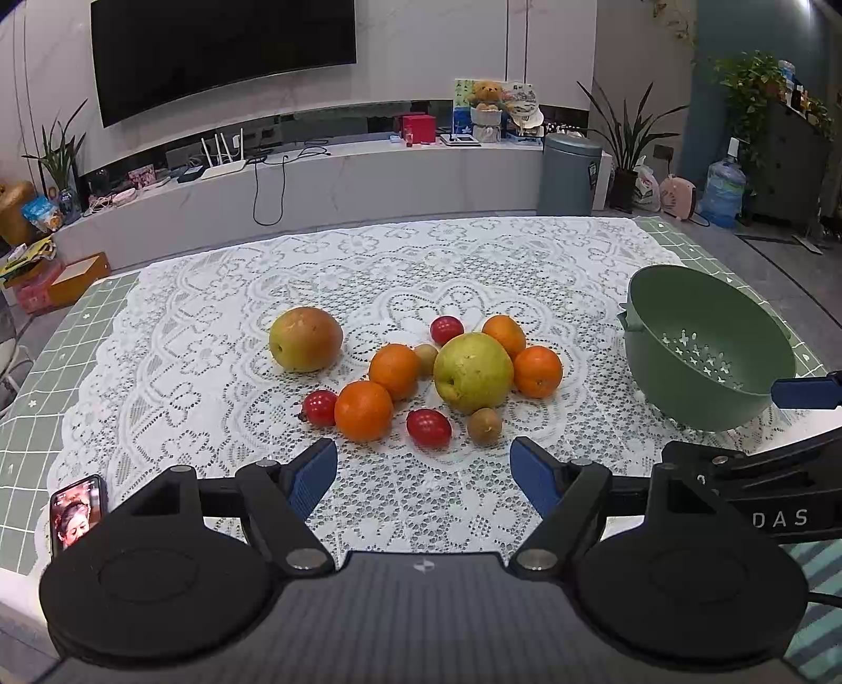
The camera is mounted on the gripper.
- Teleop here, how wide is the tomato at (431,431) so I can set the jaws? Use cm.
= 3.3
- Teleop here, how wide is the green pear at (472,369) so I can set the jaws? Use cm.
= 6.2
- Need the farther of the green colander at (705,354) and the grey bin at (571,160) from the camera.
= grey bin
